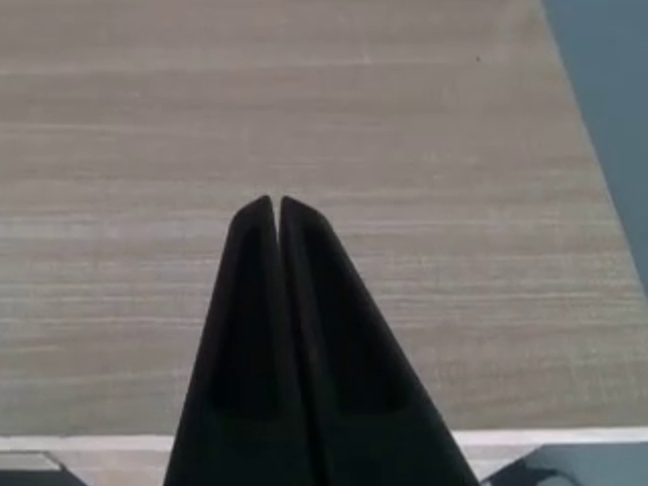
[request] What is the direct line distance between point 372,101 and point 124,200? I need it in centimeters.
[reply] It's about 17.0 cm.
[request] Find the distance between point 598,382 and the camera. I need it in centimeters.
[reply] The depth is 35.4 cm.
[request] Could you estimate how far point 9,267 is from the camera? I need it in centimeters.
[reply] It's roughly 33.7 cm from the lens.
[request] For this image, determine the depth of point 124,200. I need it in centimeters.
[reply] I'd estimate 36.8 cm.
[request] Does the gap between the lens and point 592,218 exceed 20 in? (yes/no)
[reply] No
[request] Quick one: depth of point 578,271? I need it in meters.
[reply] About 0.386 m.
